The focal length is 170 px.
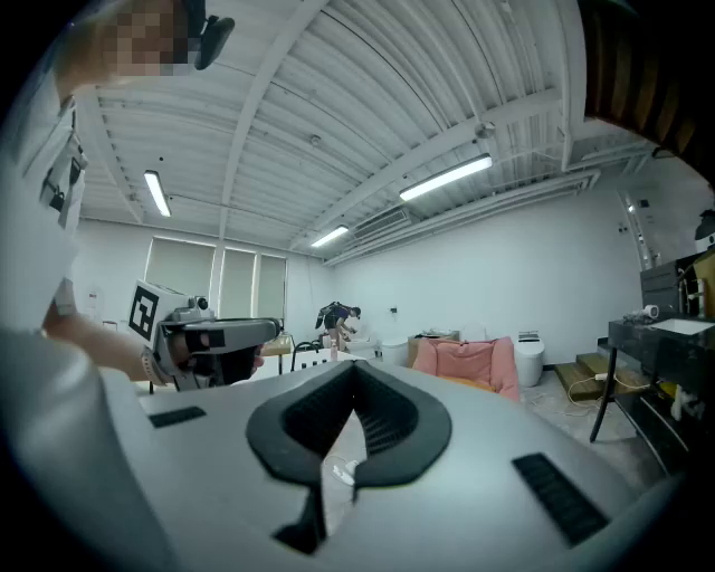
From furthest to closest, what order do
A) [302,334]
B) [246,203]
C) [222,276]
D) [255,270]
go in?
1. [302,334]
2. [255,270]
3. [222,276]
4. [246,203]

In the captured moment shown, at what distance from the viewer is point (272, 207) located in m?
2.734

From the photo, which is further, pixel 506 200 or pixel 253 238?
pixel 253 238

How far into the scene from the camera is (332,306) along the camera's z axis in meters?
3.688

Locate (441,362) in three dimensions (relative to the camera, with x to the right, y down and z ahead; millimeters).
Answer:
(583, 571, 1026)

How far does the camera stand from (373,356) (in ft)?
11.784

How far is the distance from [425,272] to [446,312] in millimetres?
878

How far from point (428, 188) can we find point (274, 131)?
1.902 m

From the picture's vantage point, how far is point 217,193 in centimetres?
214.8

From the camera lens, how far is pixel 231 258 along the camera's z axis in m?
3.636

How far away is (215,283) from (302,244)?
2370 mm

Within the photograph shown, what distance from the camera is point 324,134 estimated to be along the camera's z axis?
1494 millimetres

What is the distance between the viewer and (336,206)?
274.7 cm

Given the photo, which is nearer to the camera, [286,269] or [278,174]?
[278,174]

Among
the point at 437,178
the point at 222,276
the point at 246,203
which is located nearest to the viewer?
the point at 437,178

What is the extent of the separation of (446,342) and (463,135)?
1989 millimetres

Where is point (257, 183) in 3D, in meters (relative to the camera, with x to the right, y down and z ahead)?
(-1.481, -1.429, 2.107)

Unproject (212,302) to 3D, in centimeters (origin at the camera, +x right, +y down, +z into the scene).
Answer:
(-332.9, 52.0, 319.3)

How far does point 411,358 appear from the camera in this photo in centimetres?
225.4

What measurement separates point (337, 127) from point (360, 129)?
0.237 metres

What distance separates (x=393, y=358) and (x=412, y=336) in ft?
1.712

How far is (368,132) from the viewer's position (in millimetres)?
1489

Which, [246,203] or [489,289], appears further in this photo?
[246,203]
